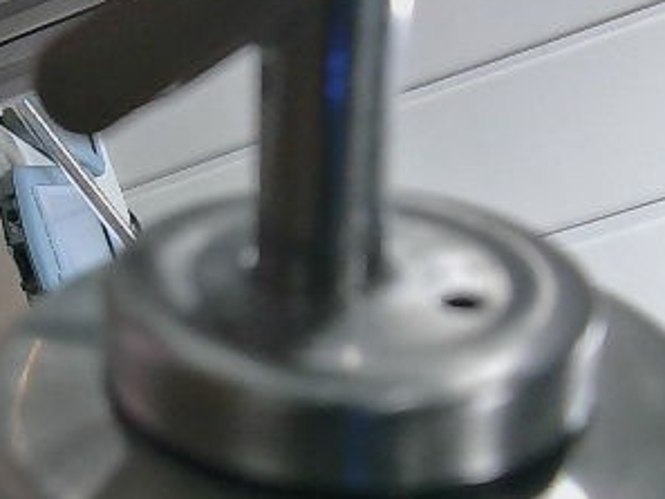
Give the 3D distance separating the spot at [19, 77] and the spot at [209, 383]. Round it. I get 48 centimeters.
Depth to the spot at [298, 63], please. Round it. The camera is 13 centimeters from the spot at [298, 63].
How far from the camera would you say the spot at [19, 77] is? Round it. 57 centimeters or so.
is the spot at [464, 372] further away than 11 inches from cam no
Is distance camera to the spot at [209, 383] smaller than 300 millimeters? yes
